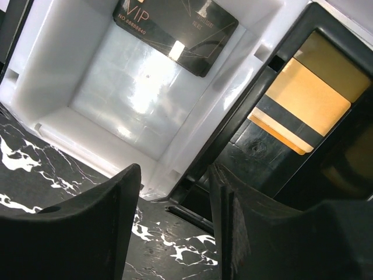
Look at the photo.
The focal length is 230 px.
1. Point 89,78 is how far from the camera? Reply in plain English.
Close to 20.4 centimetres.
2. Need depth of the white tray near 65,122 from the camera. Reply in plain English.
I'd say 18.8 centimetres.
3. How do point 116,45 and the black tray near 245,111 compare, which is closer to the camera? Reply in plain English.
The black tray near 245,111 is nearer.
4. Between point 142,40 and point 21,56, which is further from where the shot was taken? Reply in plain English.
Point 142,40 is further.
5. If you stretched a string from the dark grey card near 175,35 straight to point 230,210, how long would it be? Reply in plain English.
I get 16.2 centimetres.
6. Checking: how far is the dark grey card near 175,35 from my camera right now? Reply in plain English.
I'd estimate 19.3 centimetres.
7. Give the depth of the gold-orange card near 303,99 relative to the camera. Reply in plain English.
It's about 20.3 centimetres away.
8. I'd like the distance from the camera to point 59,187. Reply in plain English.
Around 24.0 centimetres.
